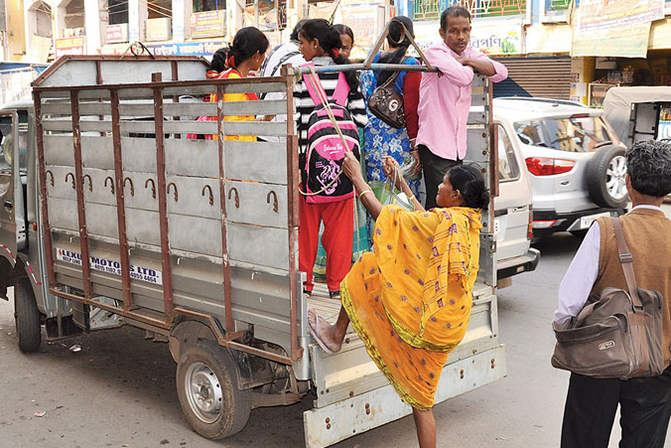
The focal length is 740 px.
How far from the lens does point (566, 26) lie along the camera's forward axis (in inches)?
679

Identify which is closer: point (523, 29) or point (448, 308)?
point (448, 308)

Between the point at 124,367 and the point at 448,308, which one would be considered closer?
the point at 448,308

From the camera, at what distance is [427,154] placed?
456 centimetres

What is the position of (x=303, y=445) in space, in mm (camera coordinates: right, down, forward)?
(-180, 1235, 4149)

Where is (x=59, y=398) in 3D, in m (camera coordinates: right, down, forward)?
(-1.79, 1.13, 4.83)

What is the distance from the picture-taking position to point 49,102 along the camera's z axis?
15.9 ft

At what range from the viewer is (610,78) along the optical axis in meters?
17.6

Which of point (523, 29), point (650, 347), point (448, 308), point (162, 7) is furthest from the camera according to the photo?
point (162, 7)

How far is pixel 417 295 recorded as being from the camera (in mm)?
3334

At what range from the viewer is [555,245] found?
9478 millimetres

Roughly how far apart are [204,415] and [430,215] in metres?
1.80

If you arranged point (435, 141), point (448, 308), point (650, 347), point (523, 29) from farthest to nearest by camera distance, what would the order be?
point (523, 29) > point (435, 141) > point (448, 308) > point (650, 347)

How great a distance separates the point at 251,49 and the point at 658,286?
306 cm

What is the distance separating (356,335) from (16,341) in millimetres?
3609

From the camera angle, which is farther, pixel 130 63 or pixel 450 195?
pixel 130 63

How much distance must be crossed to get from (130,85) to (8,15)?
3116cm

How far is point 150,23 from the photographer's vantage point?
84.3 feet

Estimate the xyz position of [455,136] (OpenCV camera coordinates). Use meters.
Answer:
(0.72, -0.53, 4.49)

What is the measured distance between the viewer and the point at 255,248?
140 inches

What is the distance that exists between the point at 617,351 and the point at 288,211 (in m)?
1.51

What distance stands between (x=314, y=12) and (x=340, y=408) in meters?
19.2

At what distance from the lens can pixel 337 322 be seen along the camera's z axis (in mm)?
3648
